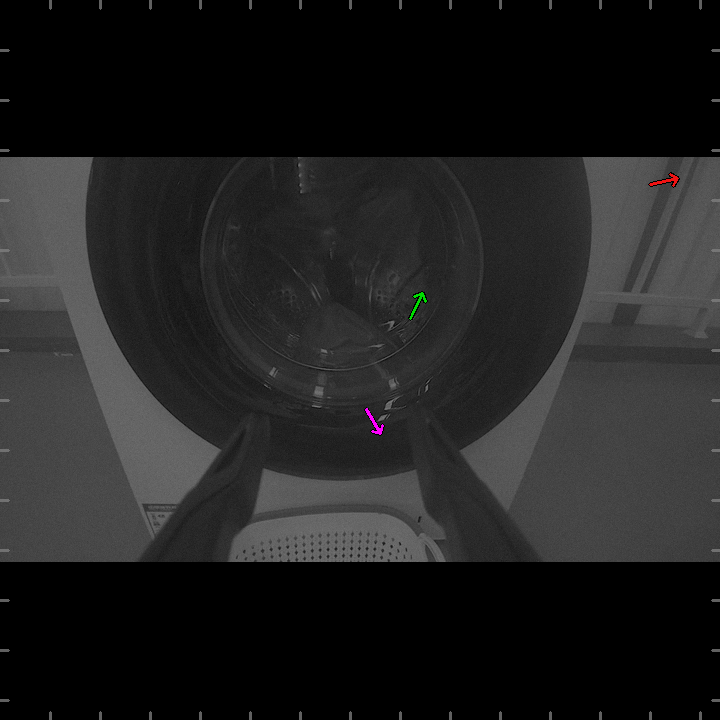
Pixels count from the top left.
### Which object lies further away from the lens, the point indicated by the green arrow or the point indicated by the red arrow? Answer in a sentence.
In this photo, of the point indicated by the green arrow and the point indicated by the red arrow, the more distant one is the point indicated by the red arrow.

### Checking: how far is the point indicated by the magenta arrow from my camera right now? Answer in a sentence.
In camera coordinates, the point indicated by the magenta arrow has a depth of 42.4 cm.

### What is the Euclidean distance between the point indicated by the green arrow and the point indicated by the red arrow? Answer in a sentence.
The point indicated by the green arrow and the point indicated by the red arrow are 132.4 cm apart.

